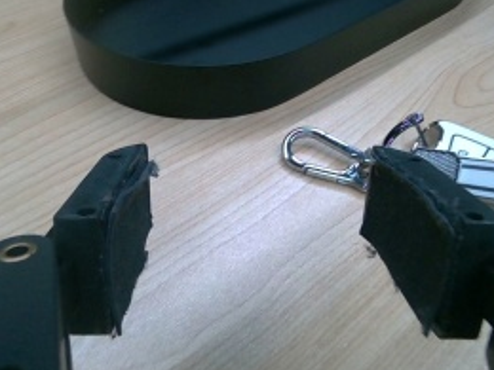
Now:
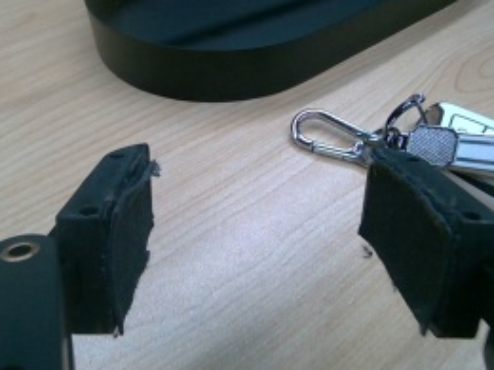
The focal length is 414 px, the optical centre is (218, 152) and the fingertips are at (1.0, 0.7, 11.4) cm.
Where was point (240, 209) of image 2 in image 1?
[229, 238]
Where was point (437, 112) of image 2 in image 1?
[437, 132]
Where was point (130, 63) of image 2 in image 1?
[112, 78]
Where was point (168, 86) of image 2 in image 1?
[153, 102]
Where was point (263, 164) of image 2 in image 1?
[253, 187]
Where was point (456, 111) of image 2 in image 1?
[456, 130]
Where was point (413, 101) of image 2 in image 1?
[411, 120]
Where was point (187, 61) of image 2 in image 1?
[172, 76]
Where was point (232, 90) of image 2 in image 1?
[220, 106]
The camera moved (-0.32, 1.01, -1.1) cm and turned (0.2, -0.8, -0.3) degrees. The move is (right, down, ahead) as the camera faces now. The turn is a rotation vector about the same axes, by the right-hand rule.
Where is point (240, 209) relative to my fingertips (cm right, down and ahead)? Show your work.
In image 1: (229, 238)
Lens distortion: small
Corrected for the turn = (229, 238) rotated by (-0.2, 0.8, 0.3) degrees = (234, 240)
Shift in y = 240 − 209 = 31 px
Pixels from centre = 240 − 152 = 88 px
Depth = (focal length × move down − pixels from centre × move ahead) ÷ shift = (414 × 1.01 − 88 × (-1.1)) ÷ 31 = (418.14 − (-96.8)) ÷ 31 = 514.94 ÷ 31 = 16.6 cm
Right of the camera = (x − centre x) × depth ÷ focal length = (240 − 218) × 16.6 ÷ 414 = 0.9 cm
Down from the camera = (y − centre y) × depth ÷ focal length = (209 − 152) × 16.6 ÷ 414 = 2.3 cm
Offset = (right, down, depth) − fingertips = (0.9, 2.3, 16.6) − (1.0, 0.7, 11.4) = (-0.1, 1.6, 5.2) cm
Between the fingers? no
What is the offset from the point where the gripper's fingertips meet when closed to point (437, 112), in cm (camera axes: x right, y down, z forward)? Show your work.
In image 1: (437, 132)
Lens distortion: small
Corrected for the turn = (437, 132) rotated by (-0.2, 0.8, 0.3) degrees = (445, 134)
Shift in y = 134 − 112 = 22 px
Pixels from centre = 134 − 152 = -18 px
Depth = (focal length × move down − pixels from centre × move ahead) ÷ shift = (414 × 1.01 − (-18) × (-1.1)) ÷ 22 = (418.14 − 19.8) ÷ 22 = 398.34 ÷ 22 = 18.1 cm
Right of the camera = (x − centre x) × depth ÷ focal length = (437 − 218) × 18.1 ÷ 414 = 9.6 cm
Down from the camera = (y − centre y) × depth ÷ focal length = (112 − 152) × 18.1 ÷ 414 = -1.7 cm
Offset = (right, down, depth) − fingertips = (9.6, -1.7, 18.1) − (1.0, 0.7, 11.4) = (8.6, -2.4, 6.7) cm
Between the fingers? no
